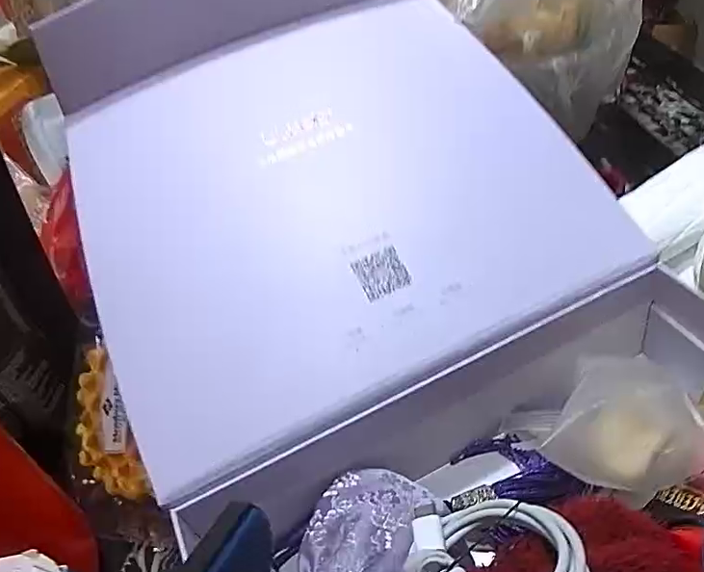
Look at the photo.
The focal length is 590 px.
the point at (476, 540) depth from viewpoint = 17 centimeters.
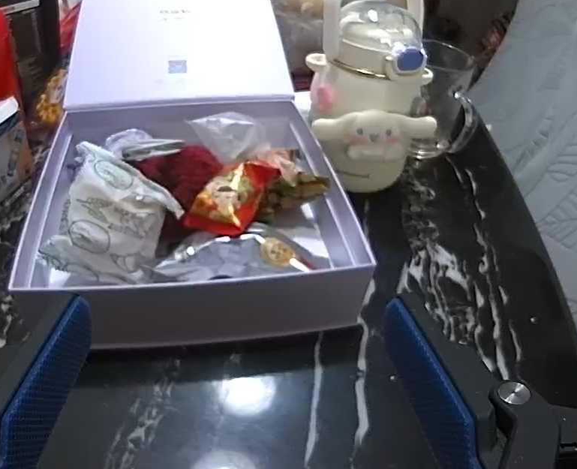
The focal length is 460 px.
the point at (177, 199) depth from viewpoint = 33 centimeters.
